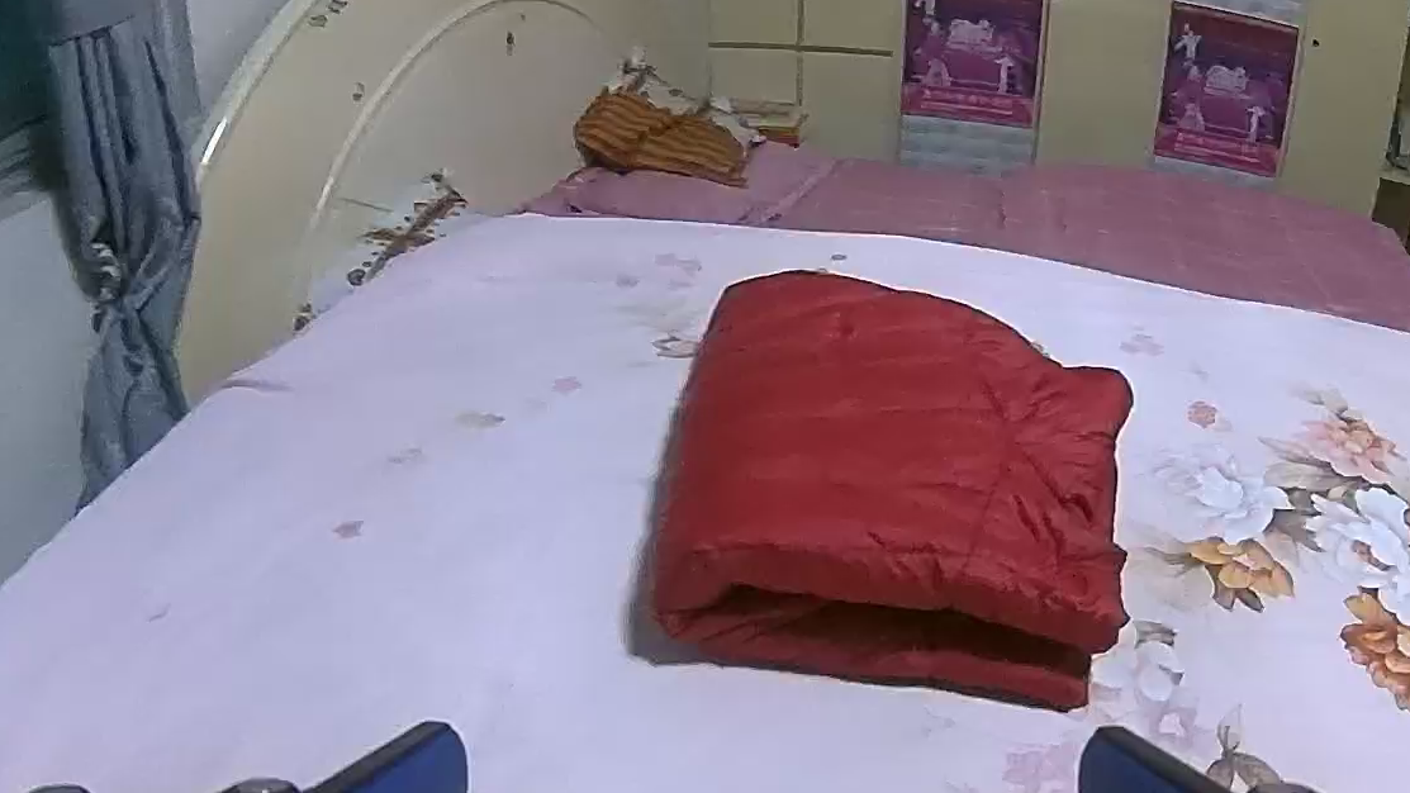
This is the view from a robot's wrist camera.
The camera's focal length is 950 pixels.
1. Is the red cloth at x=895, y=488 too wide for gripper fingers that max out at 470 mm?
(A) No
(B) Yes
(A) No
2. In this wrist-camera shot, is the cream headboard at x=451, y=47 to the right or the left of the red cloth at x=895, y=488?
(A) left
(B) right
(A) left
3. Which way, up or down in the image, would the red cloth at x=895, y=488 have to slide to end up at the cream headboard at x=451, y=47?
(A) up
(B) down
(A) up
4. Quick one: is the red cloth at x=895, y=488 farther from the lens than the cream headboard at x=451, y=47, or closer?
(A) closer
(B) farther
(A) closer
